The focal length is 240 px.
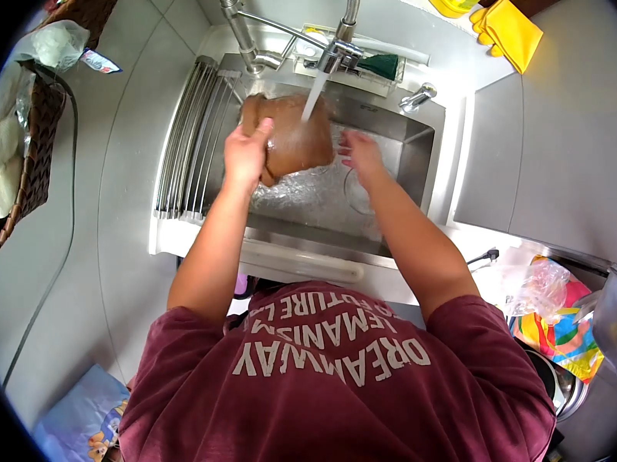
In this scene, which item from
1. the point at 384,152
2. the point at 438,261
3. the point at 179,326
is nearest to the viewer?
the point at 179,326

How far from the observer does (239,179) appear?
31.6 centimetres

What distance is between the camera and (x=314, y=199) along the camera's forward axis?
0.705 meters

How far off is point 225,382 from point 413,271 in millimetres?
277

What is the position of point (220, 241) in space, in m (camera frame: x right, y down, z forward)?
(-0.120, 0.014, 0.308)

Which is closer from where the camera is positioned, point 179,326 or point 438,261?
point 179,326

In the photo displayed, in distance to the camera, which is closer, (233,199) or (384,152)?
(233,199)

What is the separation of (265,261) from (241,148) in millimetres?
284

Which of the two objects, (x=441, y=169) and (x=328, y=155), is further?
(x=441, y=169)

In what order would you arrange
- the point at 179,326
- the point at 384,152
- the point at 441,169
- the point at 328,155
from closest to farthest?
1. the point at 179,326
2. the point at 328,155
3. the point at 441,169
4. the point at 384,152

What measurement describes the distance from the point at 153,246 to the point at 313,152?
428 millimetres

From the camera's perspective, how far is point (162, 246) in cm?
52.9

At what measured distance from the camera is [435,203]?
20.18 inches

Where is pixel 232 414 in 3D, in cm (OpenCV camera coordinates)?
(-6.3, 14.4, 13.8)

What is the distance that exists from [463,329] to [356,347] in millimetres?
119

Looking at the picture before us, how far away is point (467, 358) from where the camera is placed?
166mm

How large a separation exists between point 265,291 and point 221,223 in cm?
27.0

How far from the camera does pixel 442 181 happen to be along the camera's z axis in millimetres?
506

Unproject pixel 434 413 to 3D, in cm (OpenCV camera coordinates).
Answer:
(9.3, 14.4, 12.3)

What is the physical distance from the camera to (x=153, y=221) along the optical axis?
469mm

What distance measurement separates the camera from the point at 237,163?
0.315 metres

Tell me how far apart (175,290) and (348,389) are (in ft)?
0.842

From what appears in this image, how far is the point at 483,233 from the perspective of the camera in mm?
584
